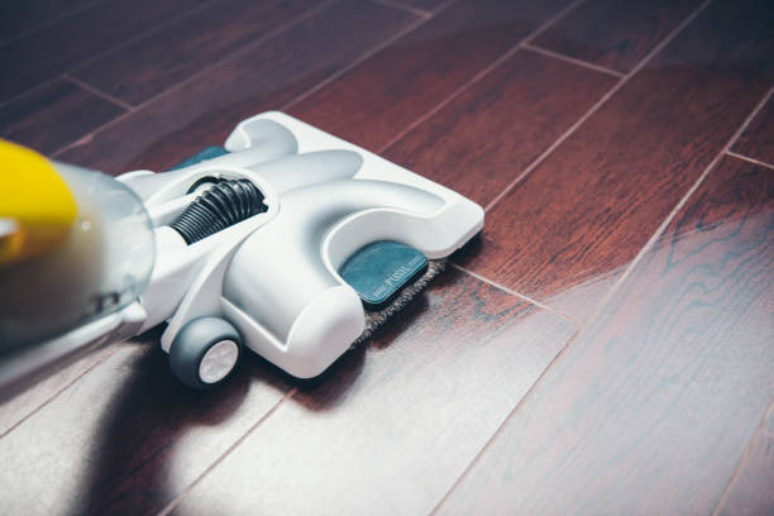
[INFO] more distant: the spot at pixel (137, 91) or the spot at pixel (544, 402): the spot at pixel (137, 91)
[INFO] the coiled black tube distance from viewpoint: 76.2cm
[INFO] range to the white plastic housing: 76.0cm
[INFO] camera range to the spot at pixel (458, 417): 74.8cm
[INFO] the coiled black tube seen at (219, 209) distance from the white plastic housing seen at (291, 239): 5.7cm
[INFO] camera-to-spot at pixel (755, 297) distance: 80.9cm
